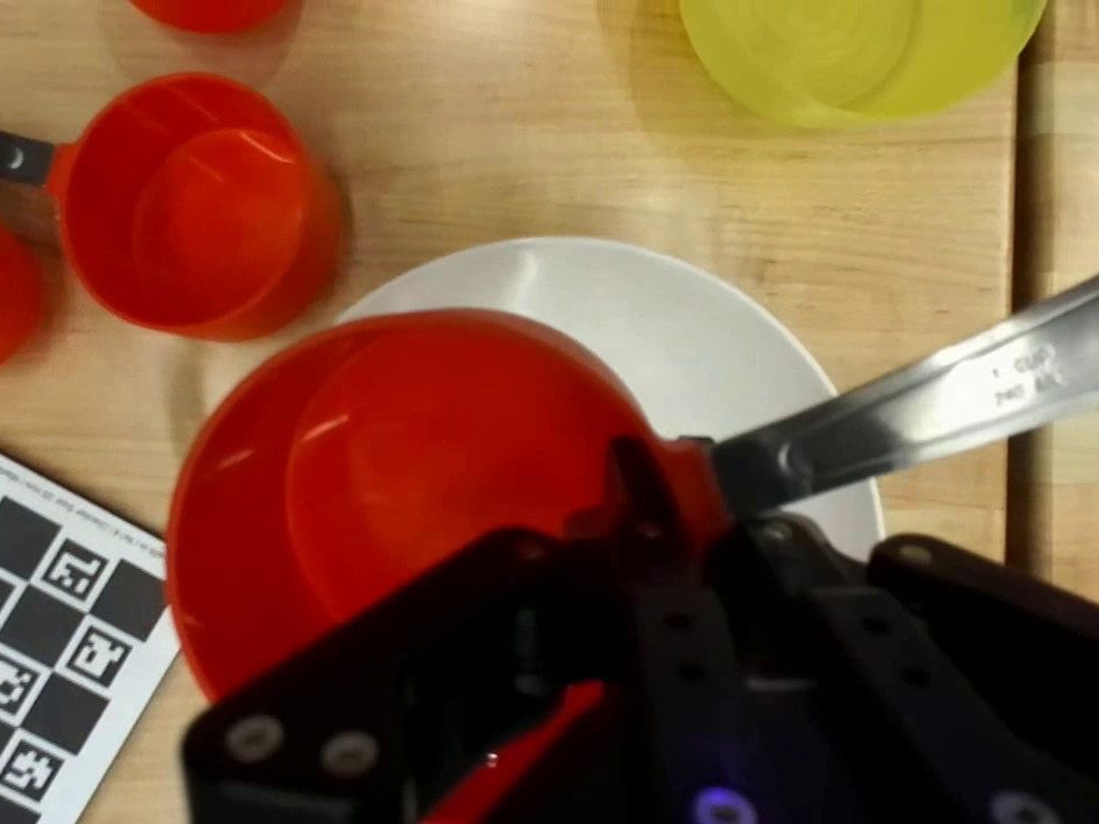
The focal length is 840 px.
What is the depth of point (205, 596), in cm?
17.5
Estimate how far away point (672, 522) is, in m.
0.134
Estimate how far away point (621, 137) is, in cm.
29.2
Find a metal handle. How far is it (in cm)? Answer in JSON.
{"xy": [1034, 370], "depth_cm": 14.6}
